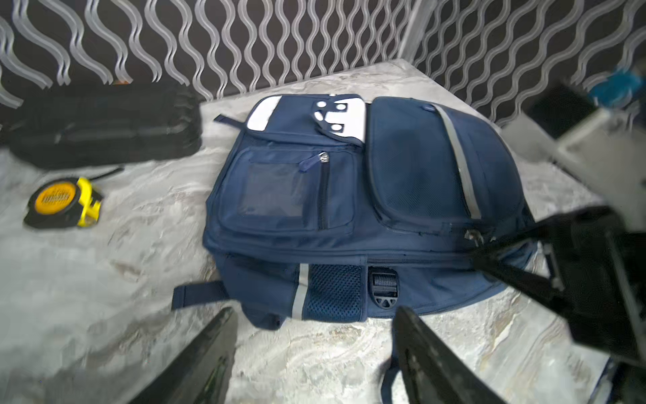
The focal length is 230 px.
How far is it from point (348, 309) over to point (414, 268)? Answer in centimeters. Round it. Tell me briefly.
In the real scene, point (348, 309) and point (414, 268) are separated by 8 centimeters, point to point.
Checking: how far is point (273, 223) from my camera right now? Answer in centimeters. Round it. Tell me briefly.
Point (273, 223) has a depth from the camera of 27 centimeters.
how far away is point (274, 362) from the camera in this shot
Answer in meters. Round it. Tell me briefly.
The camera is separated from point (274, 362) by 0.26 meters.
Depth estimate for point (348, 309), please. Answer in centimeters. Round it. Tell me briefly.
The camera is separated from point (348, 309) by 23 centimeters.
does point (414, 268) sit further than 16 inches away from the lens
No.
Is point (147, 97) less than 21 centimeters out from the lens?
No.
